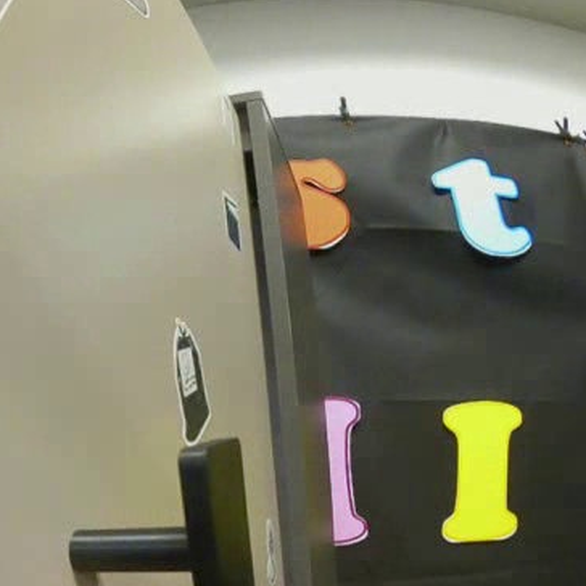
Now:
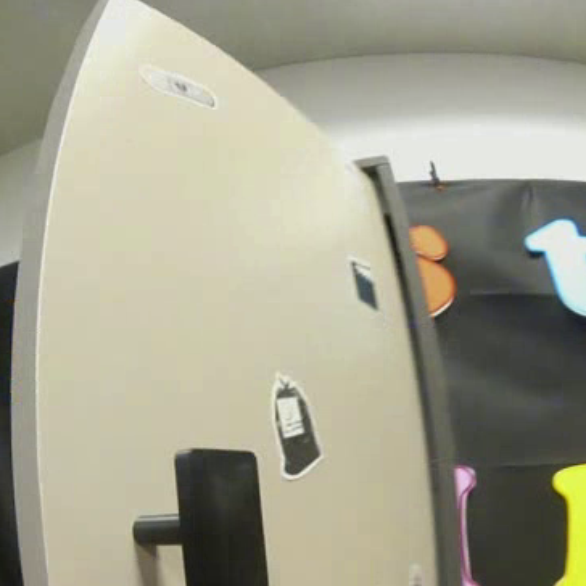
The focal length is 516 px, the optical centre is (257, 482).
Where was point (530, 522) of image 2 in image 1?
[417, 457]
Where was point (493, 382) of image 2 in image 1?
[386, 315]
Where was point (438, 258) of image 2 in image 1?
[336, 191]
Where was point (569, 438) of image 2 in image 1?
[462, 375]
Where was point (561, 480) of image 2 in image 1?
[451, 417]
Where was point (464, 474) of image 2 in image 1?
[347, 406]
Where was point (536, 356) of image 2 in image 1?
[433, 291]
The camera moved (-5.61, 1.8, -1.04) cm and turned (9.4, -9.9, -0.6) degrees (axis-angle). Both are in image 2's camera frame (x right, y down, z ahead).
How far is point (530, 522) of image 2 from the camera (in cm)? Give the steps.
In image 1: (417, 457)
Lens distortion: too large to triangulate
Estimated depth ≈ 81.3 cm
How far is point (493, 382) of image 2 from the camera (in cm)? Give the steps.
In image 1: (386, 315)
Lens distortion: too large to triangulate
Estimated depth ≈ 83.6 cm
